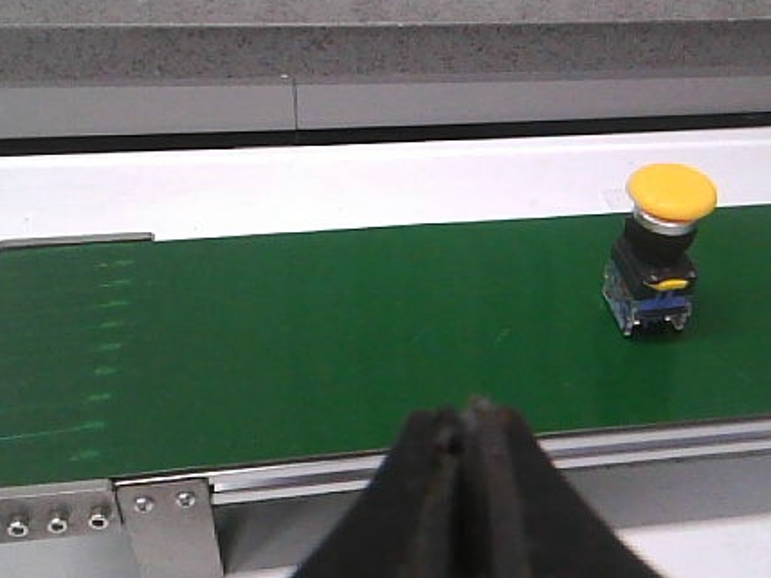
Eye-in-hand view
In a horizontally flipped copy of this photo, which side of the green conveyor belt near column 116, row 359 would the yellow button near column 672, row 191 be on: left or right? Format: JSON
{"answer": "left"}
To get the green conveyor belt near column 116, row 359 sliding away from the yellow button near column 672, row 191, which side of it do I hit, right or left, camera view? Format: JSON
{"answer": "right"}
